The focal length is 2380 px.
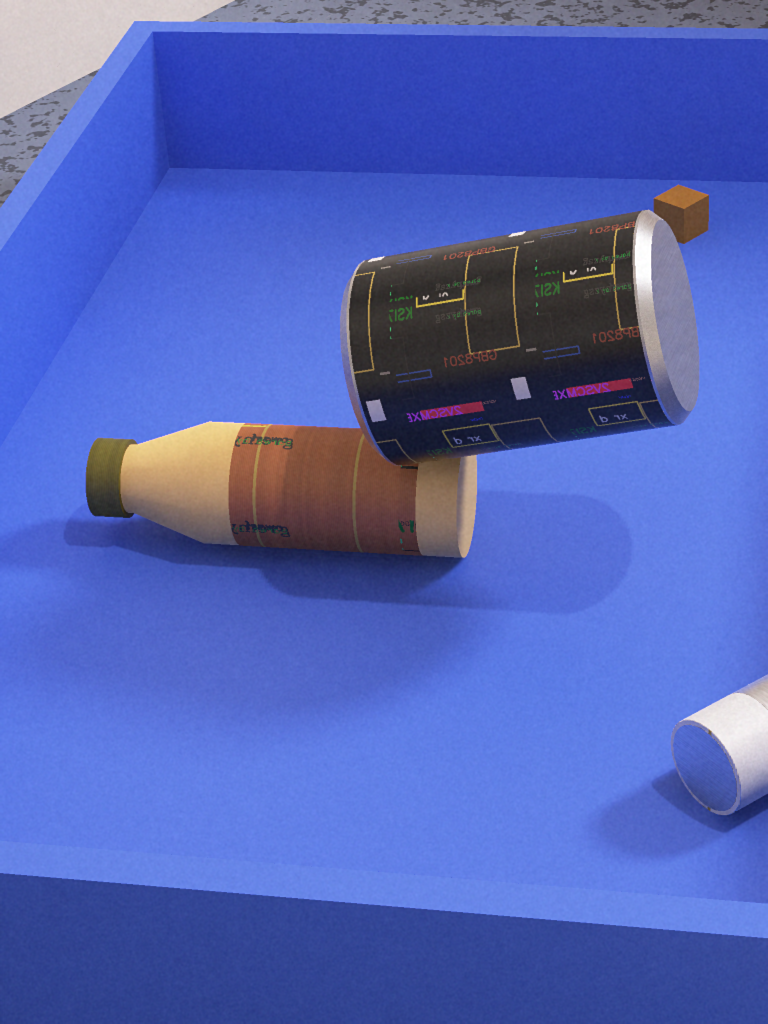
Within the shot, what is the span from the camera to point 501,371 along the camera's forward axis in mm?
795

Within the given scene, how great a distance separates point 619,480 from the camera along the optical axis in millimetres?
921

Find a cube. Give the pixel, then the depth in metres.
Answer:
(684,212), 1.073 metres

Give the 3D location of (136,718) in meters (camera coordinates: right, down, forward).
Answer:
(-0.085, 0.071, 0.816)

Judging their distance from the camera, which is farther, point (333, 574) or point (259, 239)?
point (259, 239)

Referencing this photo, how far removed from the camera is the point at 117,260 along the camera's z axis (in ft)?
3.625

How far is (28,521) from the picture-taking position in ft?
3.031

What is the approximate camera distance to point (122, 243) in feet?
3.666

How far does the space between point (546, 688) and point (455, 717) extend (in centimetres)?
3.4

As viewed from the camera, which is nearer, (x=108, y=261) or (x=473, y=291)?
(x=473, y=291)

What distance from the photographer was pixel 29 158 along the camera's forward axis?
1213 mm

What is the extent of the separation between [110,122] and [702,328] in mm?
289

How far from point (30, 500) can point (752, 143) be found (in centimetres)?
40.0

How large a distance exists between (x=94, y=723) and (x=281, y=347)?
26.1 centimetres

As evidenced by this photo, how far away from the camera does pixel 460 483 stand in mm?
861

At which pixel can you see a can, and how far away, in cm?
(521,340), 79.0 cm

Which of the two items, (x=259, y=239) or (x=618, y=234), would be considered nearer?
(x=618, y=234)

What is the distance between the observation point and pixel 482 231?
110.6cm

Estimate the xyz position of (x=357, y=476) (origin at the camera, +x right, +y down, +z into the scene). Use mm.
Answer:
(-10, -13, 862)
